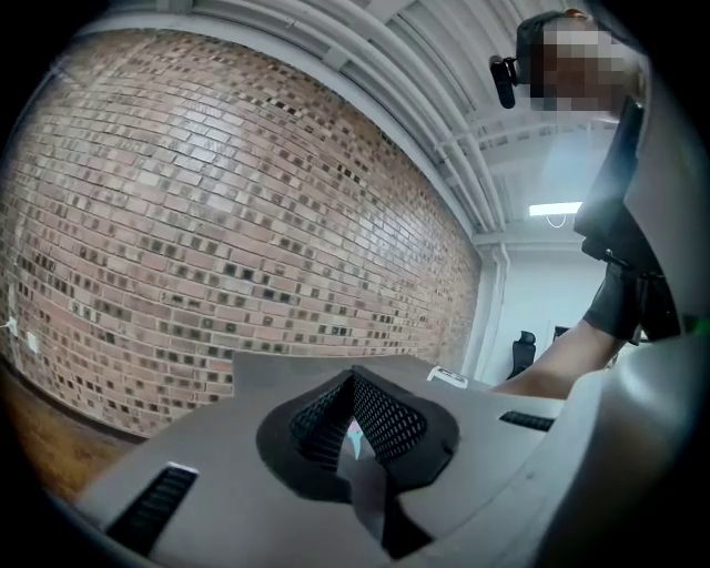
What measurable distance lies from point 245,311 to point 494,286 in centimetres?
330.3

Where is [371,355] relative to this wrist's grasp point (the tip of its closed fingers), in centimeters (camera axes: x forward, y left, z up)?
(101.3, -11.4, -47.9)

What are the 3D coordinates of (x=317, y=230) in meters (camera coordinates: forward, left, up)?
(0.839, 0.188, 0.264)

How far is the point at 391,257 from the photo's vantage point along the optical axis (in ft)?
3.869

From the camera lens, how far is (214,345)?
574mm

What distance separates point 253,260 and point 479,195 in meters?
2.277

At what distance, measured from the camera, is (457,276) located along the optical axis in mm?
1986

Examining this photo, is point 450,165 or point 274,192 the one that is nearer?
point 274,192

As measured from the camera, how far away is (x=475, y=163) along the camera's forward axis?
141.9cm

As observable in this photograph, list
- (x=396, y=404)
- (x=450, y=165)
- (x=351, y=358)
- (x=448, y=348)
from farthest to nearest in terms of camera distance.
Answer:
(x=448, y=348), (x=450, y=165), (x=351, y=358), (x=396, y=404)

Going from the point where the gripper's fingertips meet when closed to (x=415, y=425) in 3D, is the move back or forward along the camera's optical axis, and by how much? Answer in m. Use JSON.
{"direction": "back", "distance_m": 0.057}

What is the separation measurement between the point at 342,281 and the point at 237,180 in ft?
2.391

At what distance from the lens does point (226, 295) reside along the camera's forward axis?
0.607m

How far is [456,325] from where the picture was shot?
210.4 centimetres

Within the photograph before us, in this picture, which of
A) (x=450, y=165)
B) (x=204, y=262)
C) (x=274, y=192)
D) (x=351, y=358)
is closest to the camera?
(x=204, y=262)

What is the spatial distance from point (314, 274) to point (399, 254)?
2.289ft

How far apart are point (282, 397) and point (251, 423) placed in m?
0.133

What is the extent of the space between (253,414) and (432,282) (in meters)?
1.651

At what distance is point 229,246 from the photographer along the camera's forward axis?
0.601 meters

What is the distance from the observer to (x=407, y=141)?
125.9 cm

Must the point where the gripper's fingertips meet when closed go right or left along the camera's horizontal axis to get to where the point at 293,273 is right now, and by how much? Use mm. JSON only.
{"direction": "left", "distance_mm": 300}

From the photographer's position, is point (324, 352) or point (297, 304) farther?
point (324, 352)

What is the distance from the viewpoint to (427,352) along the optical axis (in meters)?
1.638

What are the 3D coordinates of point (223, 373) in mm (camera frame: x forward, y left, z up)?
(589, 594, -423)

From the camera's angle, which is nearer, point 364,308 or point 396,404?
point 396,404

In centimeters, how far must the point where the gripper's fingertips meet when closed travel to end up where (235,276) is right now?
73.0

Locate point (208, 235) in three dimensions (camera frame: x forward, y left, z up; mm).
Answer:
(545, 598, 185)
